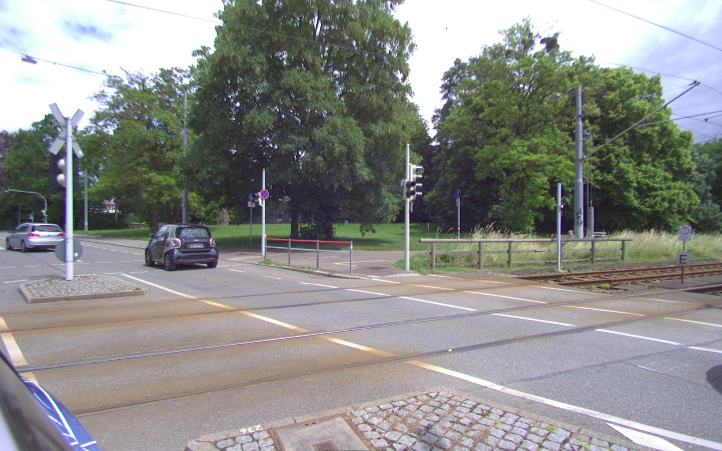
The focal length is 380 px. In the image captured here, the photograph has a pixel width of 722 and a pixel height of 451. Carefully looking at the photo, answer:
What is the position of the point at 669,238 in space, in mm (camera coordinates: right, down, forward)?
(16368, 744, 19565)

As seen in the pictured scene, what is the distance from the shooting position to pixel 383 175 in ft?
67.5

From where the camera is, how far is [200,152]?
20083 millimetres

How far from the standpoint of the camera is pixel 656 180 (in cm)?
2973

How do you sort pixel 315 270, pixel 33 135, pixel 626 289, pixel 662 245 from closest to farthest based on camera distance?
pixel 626 289
pixel 315 270
pixel 662 245
pixel 33 135

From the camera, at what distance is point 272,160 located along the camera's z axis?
22.4 m

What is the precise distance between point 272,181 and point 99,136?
2513cm

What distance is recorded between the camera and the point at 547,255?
1506cm

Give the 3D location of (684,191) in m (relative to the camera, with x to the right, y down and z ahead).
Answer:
(26.61, -2.55, 30.29)

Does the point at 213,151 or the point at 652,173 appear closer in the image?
the point at 213,151

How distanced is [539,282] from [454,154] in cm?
2932

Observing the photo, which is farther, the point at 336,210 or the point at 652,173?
the point at 652,173

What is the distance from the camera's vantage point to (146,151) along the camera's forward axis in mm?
40088

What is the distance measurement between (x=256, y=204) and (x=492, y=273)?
1550 cm

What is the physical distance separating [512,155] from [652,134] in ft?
49.9

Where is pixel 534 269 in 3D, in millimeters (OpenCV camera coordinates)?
(5632, 1382, 11809)

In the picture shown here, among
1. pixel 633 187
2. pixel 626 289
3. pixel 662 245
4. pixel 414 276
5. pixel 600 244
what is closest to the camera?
pixel 626 289

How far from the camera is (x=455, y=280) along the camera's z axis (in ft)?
29.8

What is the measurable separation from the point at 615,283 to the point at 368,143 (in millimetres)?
12754

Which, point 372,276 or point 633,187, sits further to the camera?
point 633,187

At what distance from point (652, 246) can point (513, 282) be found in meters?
13.2

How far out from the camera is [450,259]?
1253 centimetres

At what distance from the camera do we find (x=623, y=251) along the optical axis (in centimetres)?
1614
